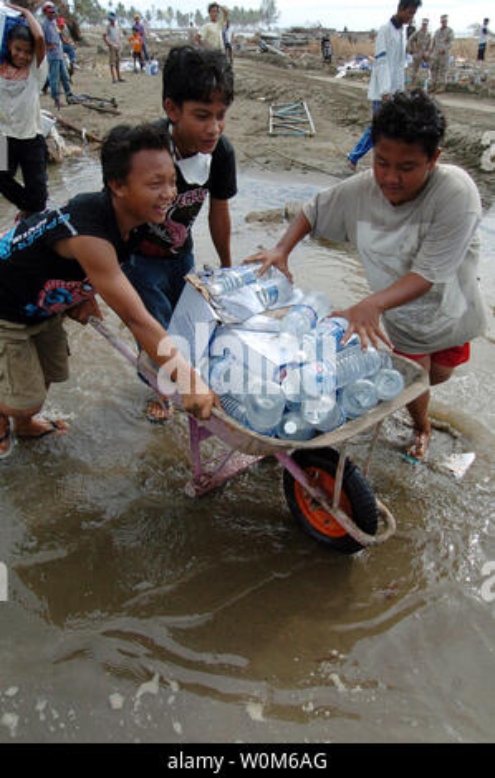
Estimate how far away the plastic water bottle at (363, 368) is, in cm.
209.6
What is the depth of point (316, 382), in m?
1.924
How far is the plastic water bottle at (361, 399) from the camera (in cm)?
201.4
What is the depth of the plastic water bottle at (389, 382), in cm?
197.9
